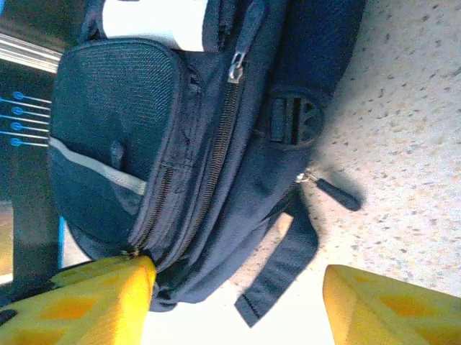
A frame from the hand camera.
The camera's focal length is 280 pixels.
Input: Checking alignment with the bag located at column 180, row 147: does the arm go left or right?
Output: Left for the bag located at column 180, row 147.
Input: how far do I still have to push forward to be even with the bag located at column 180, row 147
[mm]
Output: About 95 mm along the axis.
